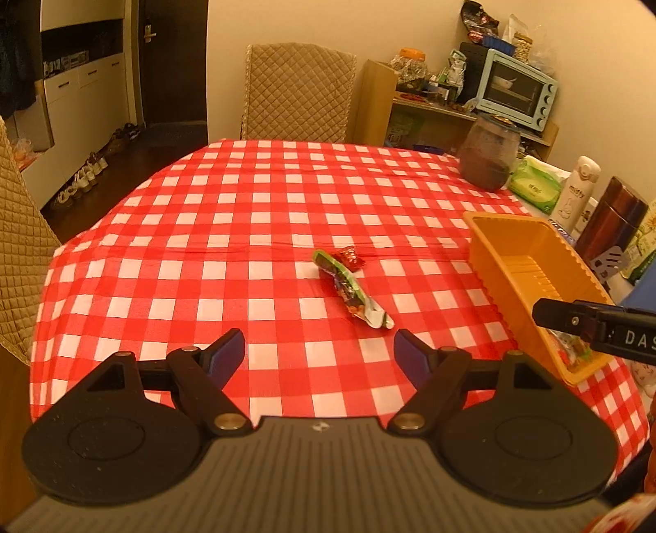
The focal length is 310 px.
distance the point at (246, 286) and the point at (131, 174)
(in millimetres) -> Around 2182mm.
Is the point at (557, 290) or is the point at (246, 286) the farther one from the camera? -> It would be the point at (557, 290).
How much distance separates the camera from the point at (434, 82)? (in millimetres) -> Somewhere near 1022mm.
